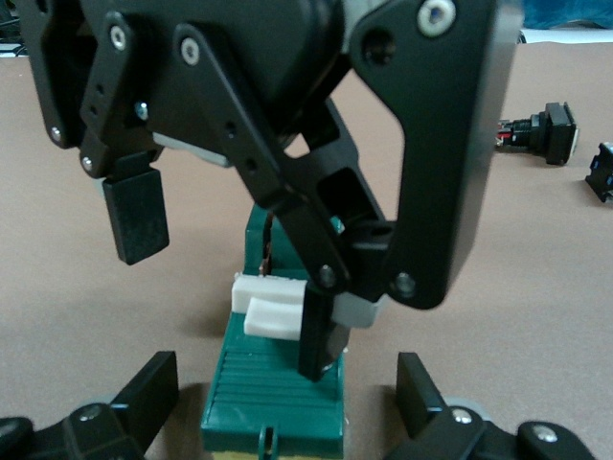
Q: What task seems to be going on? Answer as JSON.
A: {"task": "a robot gripper handling the white part on a green device"}
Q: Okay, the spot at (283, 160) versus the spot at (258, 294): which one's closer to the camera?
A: It's the spot at (283, 160).
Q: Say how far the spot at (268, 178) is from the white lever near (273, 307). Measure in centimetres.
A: The distance is about 5.2 cm.
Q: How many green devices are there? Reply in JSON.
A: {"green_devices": 1}
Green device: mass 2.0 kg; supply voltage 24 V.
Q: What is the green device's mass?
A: The green device's mass is 2.0 kg.
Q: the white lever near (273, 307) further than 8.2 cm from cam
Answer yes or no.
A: yes
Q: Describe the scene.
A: A black robotic gripper reaches down to a green device with a white part, resting on a tan surface. Two small black components lie to the right, and more black mechanical fingers or jaws show at the bottom corners. Something blue is partly visible at the top right.
